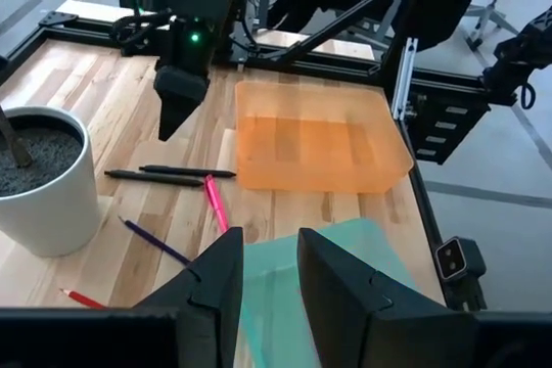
Would nudging the pink pen at (210, 184) a little to the right in the camera's view make the gap between the pink pen at (210, 184) and the gripper smaller or larger?
[A] larger
[B] smaller

[B] smaller

To give the black pen at (119, 174) more sideways clearance from the pink pen at (210, 184), which way should the black pen at (119, 174) be slid in the image, left or right?
[A] left
[B] right

[A] left

Would shifting the gripper to the left, as the camera sees it, shrink its sideways misalignment with the black pen at (119, 174)?
[A] yes
[B] no

[A] yes

